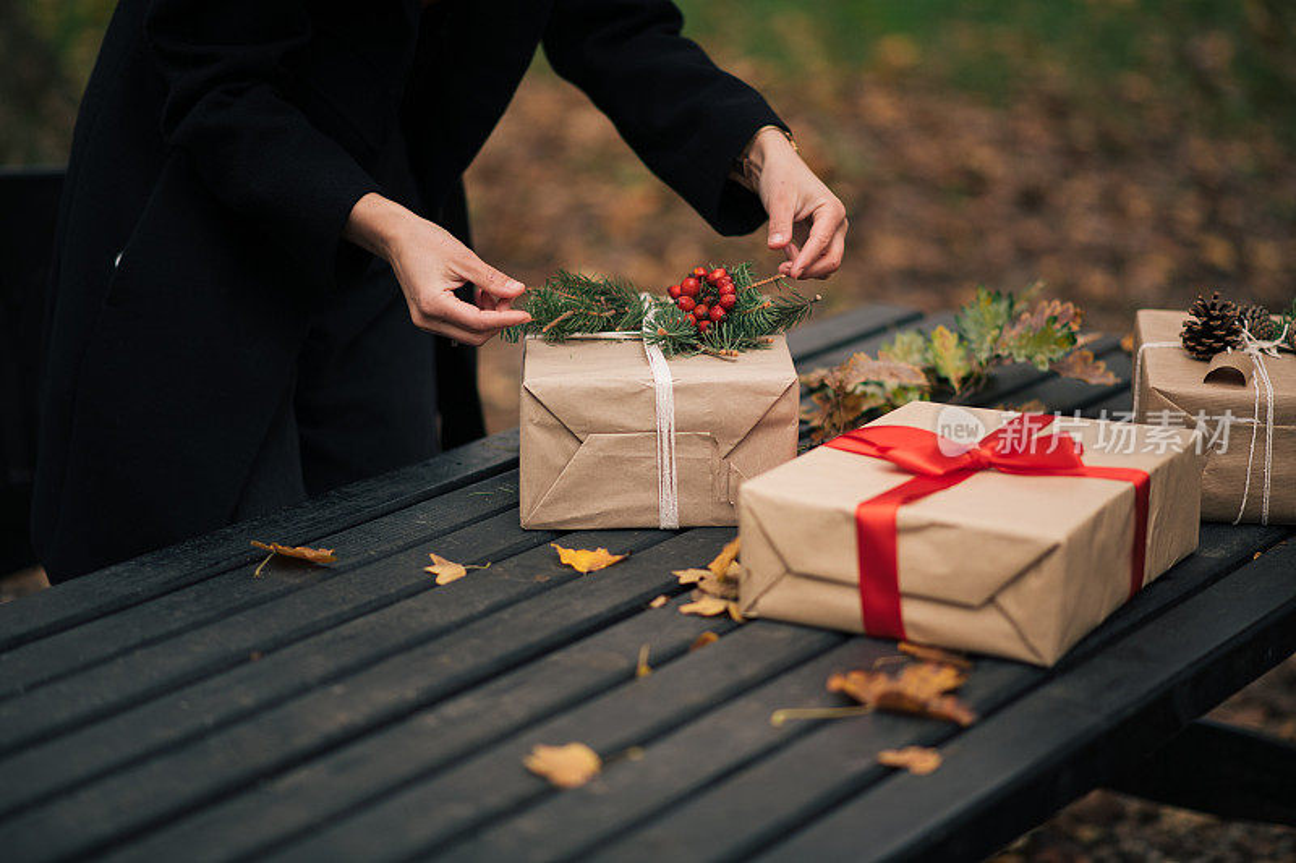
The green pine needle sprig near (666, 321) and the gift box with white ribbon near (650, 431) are 0.3 ft apart.
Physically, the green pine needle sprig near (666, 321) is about 0.7 ft in length.
